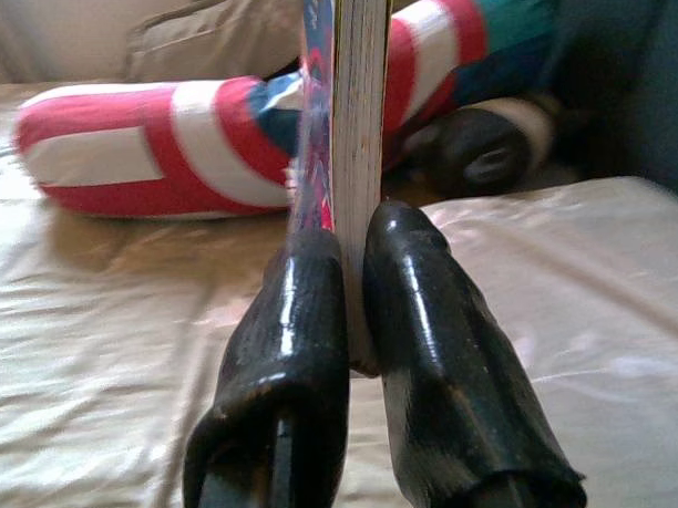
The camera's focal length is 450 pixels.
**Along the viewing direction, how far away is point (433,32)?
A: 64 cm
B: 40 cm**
A: 64 cm

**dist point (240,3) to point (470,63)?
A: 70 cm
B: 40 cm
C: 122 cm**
A: 70 cm

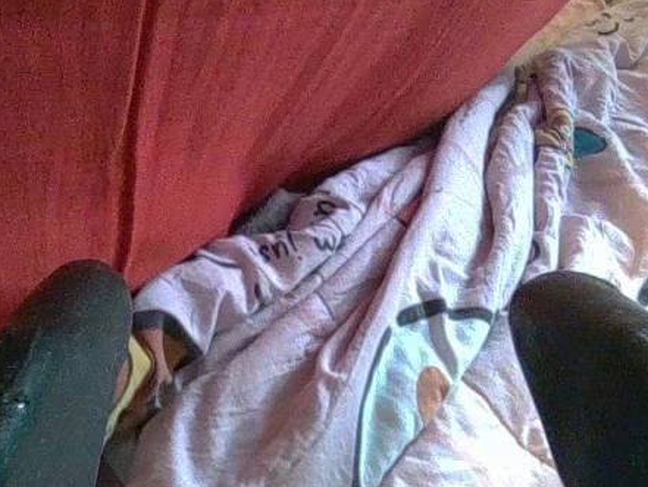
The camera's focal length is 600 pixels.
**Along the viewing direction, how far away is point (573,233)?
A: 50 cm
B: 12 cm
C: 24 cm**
A: 50 cm

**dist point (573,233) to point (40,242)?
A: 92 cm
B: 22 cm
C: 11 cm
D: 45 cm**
D: 45 cm

